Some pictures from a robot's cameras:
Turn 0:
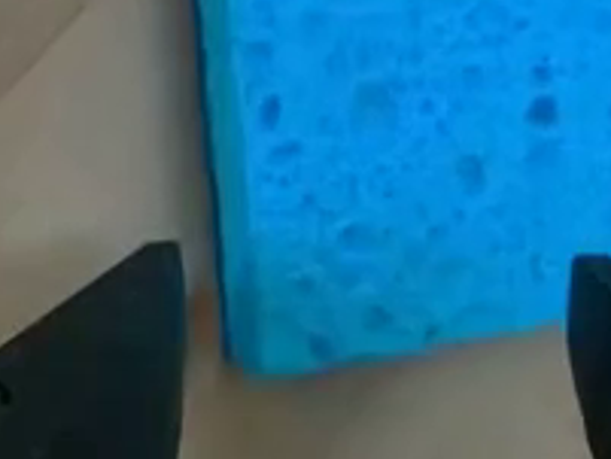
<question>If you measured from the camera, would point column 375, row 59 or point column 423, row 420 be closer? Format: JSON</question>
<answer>{"estimate": "point column 375, row 59"}</answer>
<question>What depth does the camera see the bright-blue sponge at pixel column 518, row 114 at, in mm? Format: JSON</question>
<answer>{"estimate_mm": 141}</answer>
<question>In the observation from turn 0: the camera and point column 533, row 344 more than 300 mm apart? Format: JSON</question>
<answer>{"estimate": false}</answer>
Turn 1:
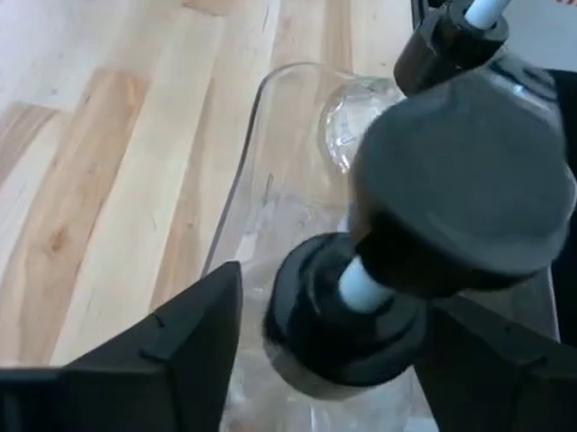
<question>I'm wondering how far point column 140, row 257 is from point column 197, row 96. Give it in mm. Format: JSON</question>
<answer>{"estimate_mm": 144}</answer>
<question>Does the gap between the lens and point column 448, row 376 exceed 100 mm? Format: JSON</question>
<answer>{"estimate": false}</answer>
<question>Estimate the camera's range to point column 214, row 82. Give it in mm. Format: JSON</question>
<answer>{"estimate_mm": 331}</answer>
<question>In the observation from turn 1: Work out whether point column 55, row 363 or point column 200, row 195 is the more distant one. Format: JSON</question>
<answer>{"estimate": "point column 200, row 195"}</answer>
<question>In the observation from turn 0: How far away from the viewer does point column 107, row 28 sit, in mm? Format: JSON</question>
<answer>{"estimate_mm": 139}</answer>
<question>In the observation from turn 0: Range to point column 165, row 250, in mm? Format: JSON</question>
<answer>{"estimate_mm": 105}</answer>
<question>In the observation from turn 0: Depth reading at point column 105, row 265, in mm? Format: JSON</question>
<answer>{"estimate_mm": 137}</answer>
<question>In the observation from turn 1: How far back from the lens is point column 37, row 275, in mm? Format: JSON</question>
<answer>{"estimate_mm": 230}</answer>
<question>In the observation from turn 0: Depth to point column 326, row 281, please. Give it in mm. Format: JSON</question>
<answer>{"estimate_mm": 129}</answer>
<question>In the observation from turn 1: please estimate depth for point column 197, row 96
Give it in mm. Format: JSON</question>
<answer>{"estimate_mm": 320}</answer>
